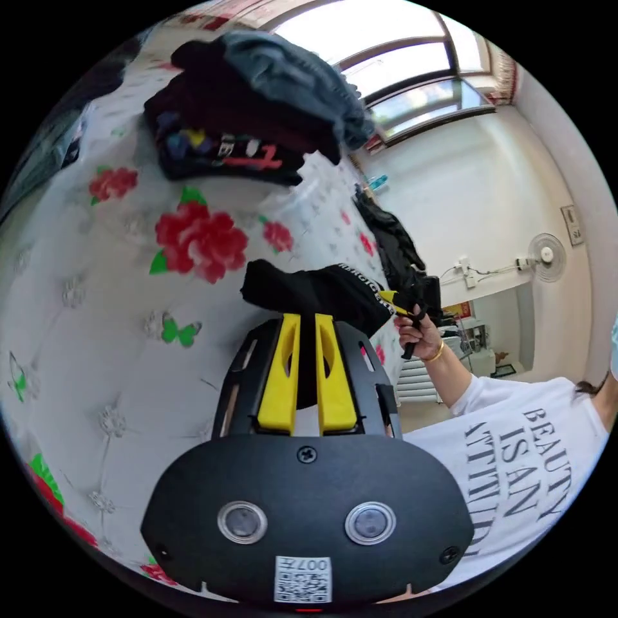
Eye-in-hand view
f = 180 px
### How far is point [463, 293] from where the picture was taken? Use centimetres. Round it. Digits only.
149

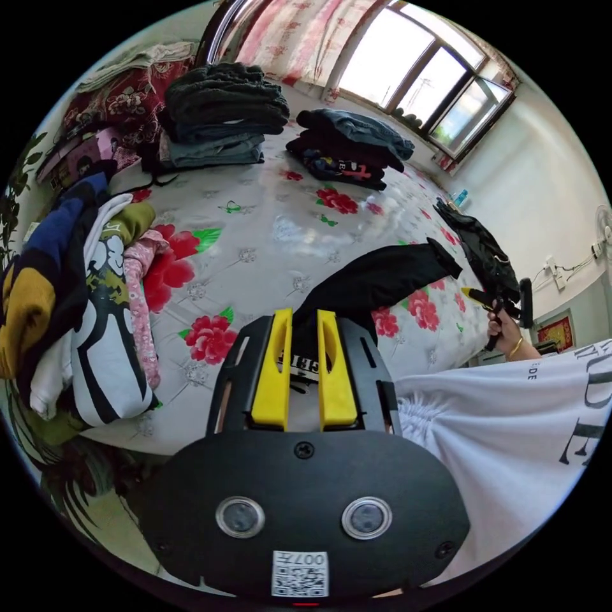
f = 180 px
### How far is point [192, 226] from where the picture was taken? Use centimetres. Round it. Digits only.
30

